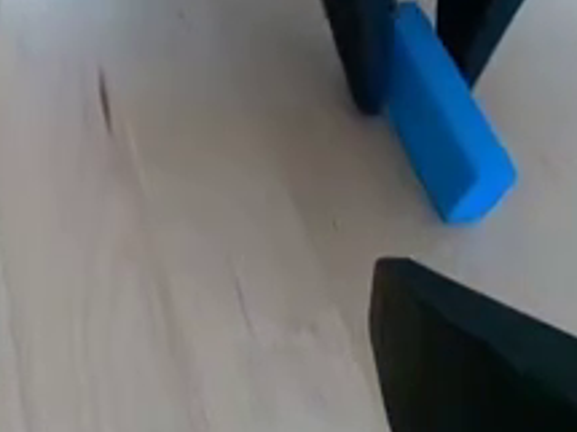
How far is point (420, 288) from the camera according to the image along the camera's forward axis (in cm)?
10.1

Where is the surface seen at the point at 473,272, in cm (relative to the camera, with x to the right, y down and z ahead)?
(5.4, 1.7, 28.7)

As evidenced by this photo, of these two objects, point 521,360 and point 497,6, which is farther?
point 497,6

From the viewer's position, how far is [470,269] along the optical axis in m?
0.287

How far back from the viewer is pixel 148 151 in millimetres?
276

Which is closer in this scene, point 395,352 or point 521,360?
point 521,360

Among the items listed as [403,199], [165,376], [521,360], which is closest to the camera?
[521,360]

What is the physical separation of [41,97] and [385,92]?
0.379ft

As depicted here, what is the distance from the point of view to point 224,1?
0.326 metres

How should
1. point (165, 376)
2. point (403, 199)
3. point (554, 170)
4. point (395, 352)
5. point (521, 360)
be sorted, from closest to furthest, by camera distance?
1. point (521, 360)
2. point (395, 352)
3. point (165, 376)
4. point (403, 199)
5. point (554, 170)

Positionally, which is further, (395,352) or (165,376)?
(165,376)

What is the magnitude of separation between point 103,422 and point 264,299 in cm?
6.1

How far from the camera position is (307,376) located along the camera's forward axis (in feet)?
0.818

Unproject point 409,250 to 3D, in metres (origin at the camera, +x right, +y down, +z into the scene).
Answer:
(0.035, 0.010, 0.285)

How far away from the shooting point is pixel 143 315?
244 millimetres

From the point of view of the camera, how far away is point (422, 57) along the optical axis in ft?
0.976

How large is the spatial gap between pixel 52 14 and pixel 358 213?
126mm

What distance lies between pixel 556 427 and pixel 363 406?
0.570 ft

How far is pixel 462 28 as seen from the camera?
0.311 metres

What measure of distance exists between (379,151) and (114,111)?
9.0cm

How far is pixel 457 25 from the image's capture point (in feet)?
1.029

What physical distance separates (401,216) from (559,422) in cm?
21.4

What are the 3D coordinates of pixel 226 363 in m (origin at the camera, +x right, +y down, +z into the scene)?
(-0.018, 0.040, 0.244)
